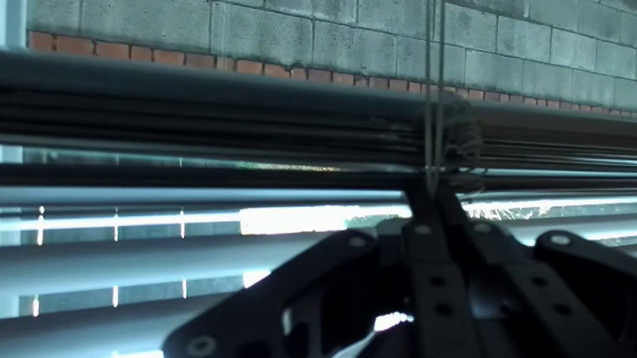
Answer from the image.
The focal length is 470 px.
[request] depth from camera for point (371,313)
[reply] I'd say 4.9 in.
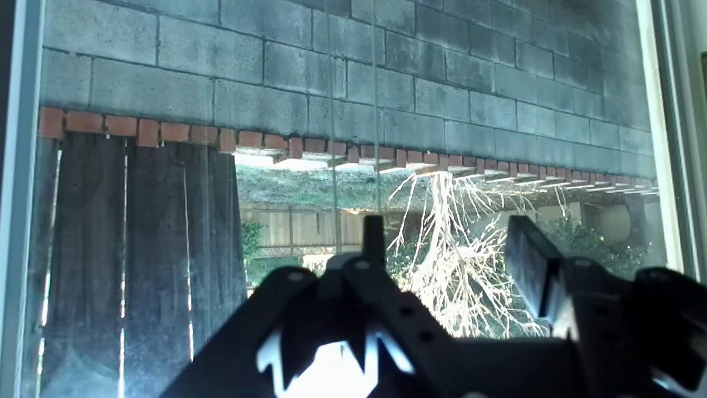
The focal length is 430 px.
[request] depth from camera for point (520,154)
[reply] I'd say 100.6 in.
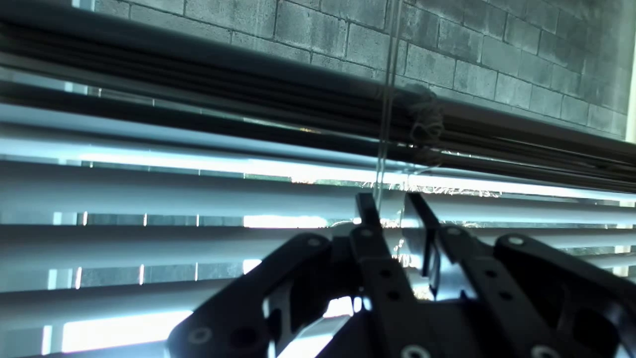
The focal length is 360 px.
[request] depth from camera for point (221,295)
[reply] I'd say 3.8 in.
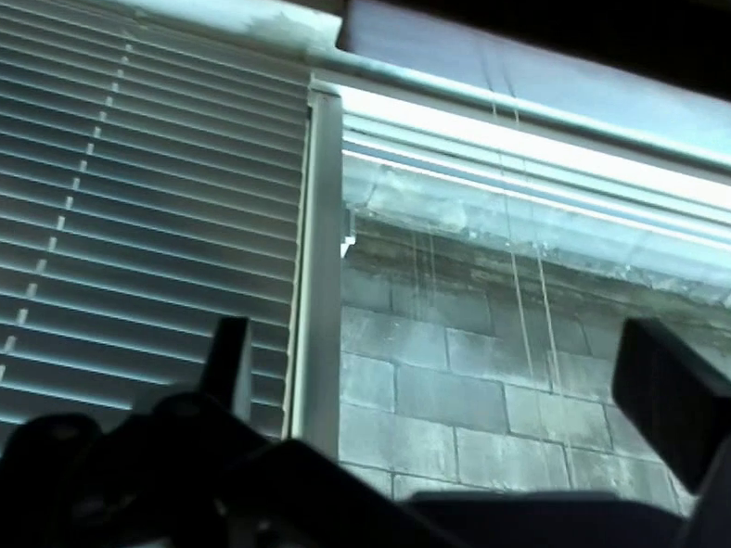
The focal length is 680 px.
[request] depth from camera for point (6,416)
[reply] I'd say 14.6 in.
